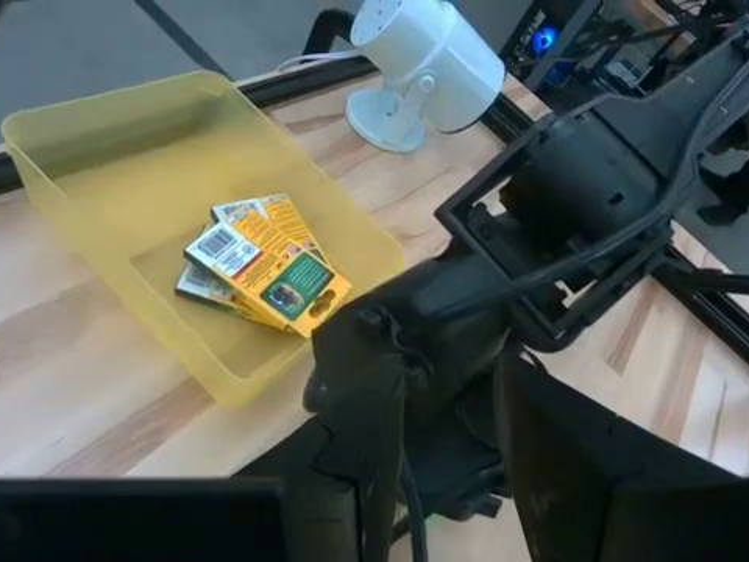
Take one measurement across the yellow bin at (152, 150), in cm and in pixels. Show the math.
True span ≈ 19.6 cm
Opposite edges: (107, 285), (274, 127)
Apparent span = √((274 − 107)² + (285 − 127)²) = 230 px
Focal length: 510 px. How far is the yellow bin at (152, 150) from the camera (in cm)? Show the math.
Distance from the camera = focal length × true span / apparent span = 510 × 19.6 / 230 = 43.5 cm
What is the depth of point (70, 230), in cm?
36.5
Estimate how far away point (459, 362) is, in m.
0.214
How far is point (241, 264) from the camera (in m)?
0.399
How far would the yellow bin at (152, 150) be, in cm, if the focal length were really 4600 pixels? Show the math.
Distance from the camera = focal length × true span / apparent span = 4600 × 19.6 / 230 = 392.0 cm
